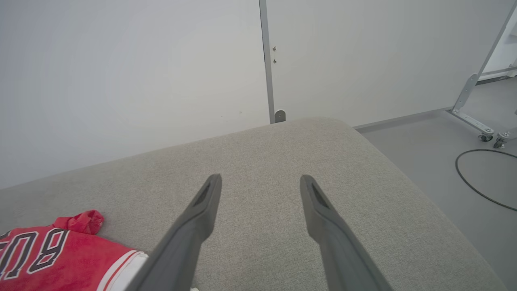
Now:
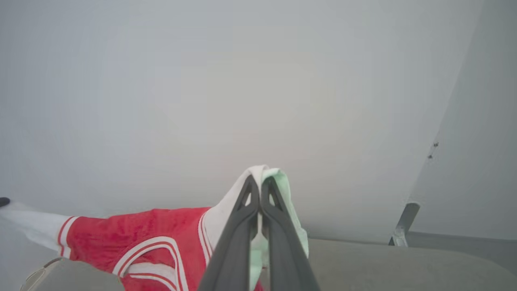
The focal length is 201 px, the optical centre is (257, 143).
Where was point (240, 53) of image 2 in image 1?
out of view
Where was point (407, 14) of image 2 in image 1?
out of view
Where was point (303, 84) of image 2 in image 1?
out of view
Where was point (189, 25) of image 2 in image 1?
out of view
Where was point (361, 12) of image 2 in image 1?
out of view
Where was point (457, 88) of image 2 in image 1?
out of view
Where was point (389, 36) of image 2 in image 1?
out of view
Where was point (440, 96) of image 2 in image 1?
out of view
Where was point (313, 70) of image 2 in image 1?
out of view
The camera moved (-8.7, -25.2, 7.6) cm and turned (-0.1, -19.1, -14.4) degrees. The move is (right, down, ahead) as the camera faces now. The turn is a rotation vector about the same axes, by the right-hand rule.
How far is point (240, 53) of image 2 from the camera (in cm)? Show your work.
Match in image 1: out of view, so can't triangulate
Depth ≈ 34.4 cm
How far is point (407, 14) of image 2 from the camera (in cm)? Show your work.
Match in image 1: out of view, so can't triangulate
Depth ≈ 29.1 cm
